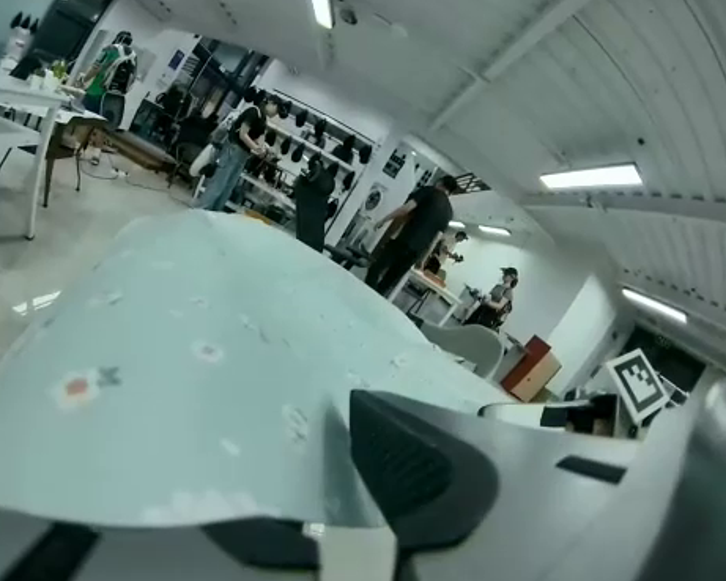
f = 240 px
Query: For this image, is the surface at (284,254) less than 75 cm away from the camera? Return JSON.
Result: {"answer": true}
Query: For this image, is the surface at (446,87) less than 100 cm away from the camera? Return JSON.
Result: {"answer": false}
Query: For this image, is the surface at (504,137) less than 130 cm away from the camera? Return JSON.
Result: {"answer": false}
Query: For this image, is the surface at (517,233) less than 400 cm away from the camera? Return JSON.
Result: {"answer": false}
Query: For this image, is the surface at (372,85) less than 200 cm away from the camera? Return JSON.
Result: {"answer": false}
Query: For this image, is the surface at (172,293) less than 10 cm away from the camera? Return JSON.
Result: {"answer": false}
